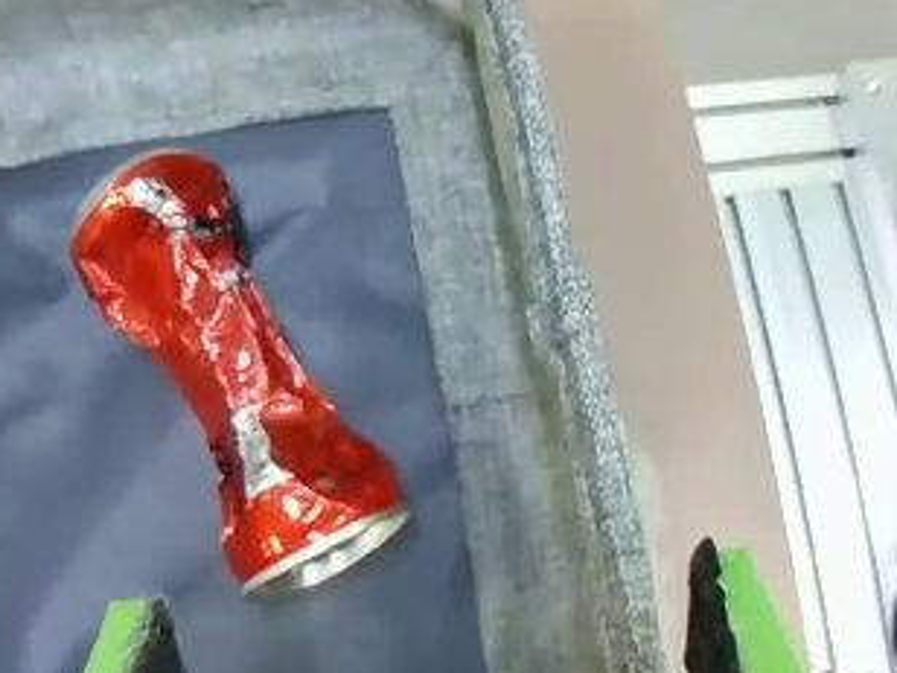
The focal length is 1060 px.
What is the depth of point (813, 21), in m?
1.333
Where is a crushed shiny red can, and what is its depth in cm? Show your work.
Location: (161, 246)
Opposite edges: (128, 165), (339, 570)
Span in pixels = √((339 − 128)² + (570 − 165)²) = 457 px
Physical span ≈ 12.7 cm
Depth = focal length × physical span ÷ span in pixels = 1060 × 12.7 ÷ 457 = 29.5 cm
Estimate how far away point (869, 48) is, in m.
1.325
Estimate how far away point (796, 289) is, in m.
0.479
